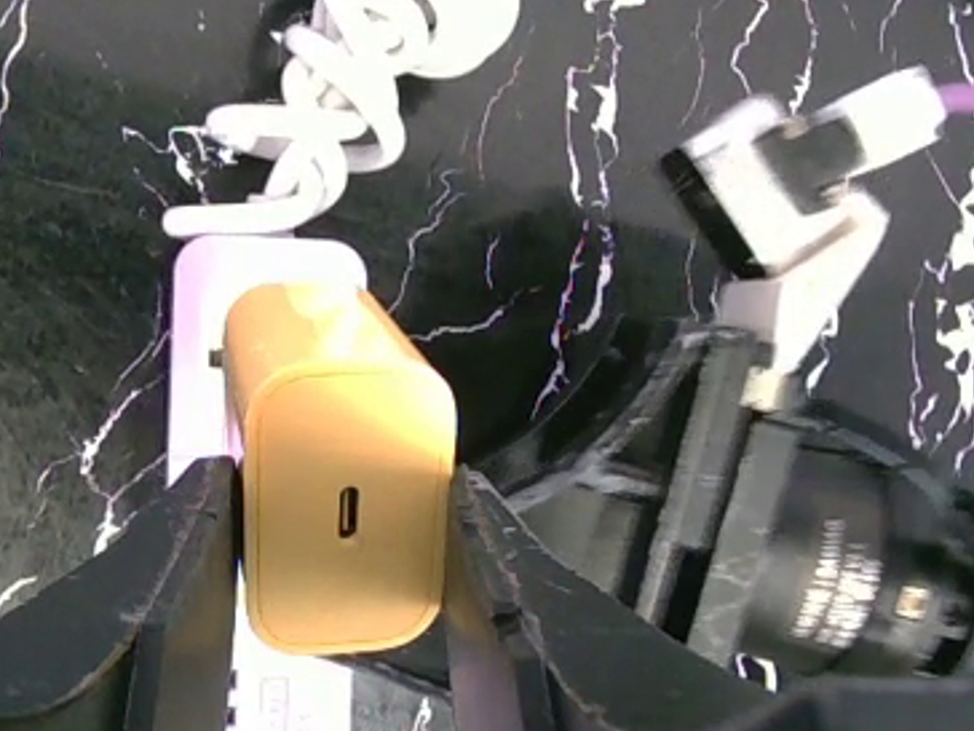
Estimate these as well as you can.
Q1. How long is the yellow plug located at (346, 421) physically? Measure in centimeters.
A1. 5.6 cm

